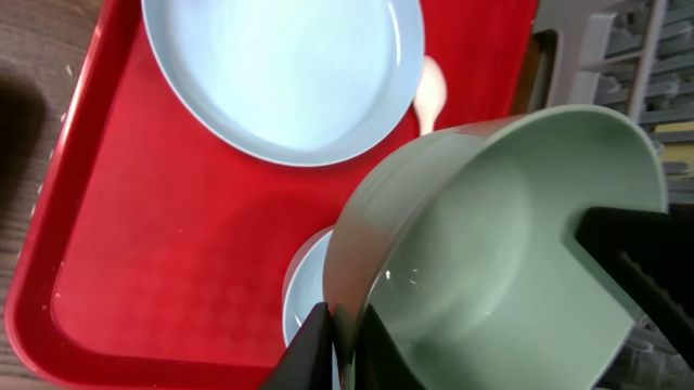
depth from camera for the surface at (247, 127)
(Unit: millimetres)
About 231 millimetres.
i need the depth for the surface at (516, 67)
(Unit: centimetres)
About 31.6 centimetres.
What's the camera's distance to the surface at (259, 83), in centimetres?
About 23.4 centimetres.
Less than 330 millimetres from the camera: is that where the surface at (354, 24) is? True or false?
True.
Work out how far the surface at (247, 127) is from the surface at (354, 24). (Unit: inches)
About 4.4 inches.
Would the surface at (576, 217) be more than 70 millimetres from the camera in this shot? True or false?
True.
